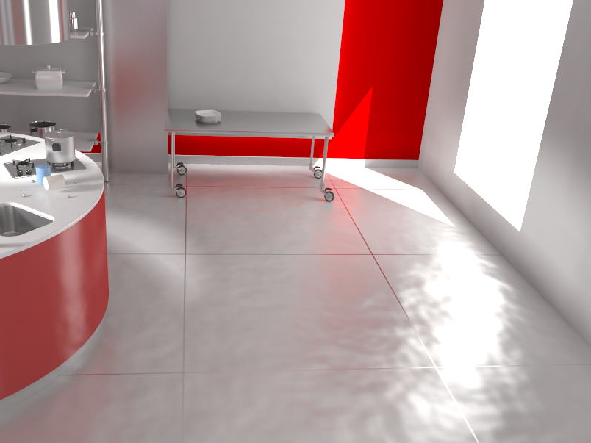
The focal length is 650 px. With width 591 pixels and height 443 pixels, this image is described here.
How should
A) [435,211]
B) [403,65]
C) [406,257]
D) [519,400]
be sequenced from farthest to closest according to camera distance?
[403,65] > [435,211] > [406,257] > [519,400]

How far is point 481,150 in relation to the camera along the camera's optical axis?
640cm

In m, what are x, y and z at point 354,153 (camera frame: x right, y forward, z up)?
(0.66, 7.29, 0.76)

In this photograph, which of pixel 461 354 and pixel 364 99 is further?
pixel 364 99

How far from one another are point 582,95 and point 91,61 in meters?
4.32

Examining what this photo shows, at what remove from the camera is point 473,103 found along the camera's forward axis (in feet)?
20.3

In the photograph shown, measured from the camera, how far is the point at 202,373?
3709 mm

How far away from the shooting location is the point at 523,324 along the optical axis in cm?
448

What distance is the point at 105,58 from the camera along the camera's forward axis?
20.1ft

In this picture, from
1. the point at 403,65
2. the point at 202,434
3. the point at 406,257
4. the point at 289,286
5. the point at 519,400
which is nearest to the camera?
the point at 202,434

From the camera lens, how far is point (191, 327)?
413cm

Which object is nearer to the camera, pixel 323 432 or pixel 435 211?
pixel 323 432

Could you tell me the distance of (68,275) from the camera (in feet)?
11.2

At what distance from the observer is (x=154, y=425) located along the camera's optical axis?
3.29m

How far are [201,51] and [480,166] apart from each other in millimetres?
2952

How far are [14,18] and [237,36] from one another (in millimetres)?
2926

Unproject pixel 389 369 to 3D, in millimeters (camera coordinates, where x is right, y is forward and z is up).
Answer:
(559, 3895, -875)

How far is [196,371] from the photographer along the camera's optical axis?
372 centimetres

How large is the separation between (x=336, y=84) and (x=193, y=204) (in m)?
1.95

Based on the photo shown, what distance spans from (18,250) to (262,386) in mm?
1496

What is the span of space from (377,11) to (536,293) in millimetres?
3364

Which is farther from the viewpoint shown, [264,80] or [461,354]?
[264,80]

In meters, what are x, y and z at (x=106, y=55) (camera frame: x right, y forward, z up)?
(-1.79, 6.12, 1.58)
